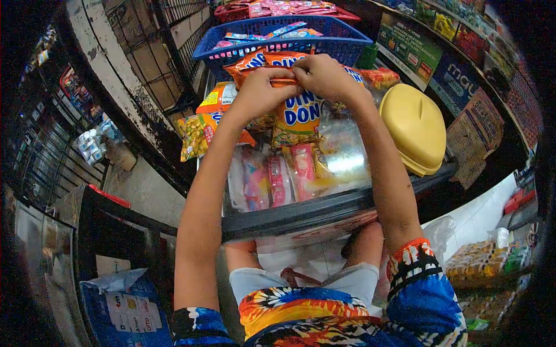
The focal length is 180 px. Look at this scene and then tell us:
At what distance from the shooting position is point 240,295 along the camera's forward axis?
1.515ft

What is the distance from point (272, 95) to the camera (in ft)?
0.76

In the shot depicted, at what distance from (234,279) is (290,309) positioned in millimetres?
230

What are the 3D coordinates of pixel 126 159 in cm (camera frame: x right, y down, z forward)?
(-166.6, -18.9, 143.4)

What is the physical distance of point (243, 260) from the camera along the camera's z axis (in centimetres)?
58.0

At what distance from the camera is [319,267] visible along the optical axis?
925 millimetres

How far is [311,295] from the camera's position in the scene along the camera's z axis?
0.41 m

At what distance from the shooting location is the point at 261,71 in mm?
226

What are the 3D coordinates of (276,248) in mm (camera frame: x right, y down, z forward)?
(-5, 411, 952)

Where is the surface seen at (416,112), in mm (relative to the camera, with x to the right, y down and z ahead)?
(289, -132, 268)

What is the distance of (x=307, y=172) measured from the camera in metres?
0.45

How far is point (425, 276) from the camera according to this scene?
13.8 cm

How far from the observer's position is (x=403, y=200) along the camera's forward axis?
212 millimetres
